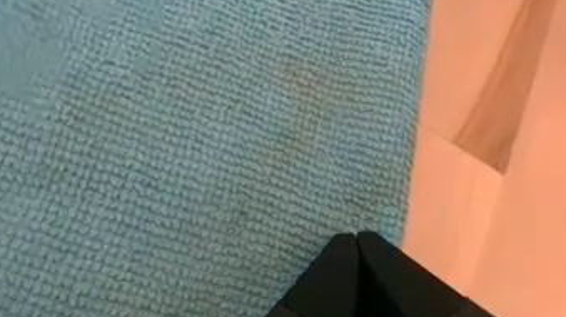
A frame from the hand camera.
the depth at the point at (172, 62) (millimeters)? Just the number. 105
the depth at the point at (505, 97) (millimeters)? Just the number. 128
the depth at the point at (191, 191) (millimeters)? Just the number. 97
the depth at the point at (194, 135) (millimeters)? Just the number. 101
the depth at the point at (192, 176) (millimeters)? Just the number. 98
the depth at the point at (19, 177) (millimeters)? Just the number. 90
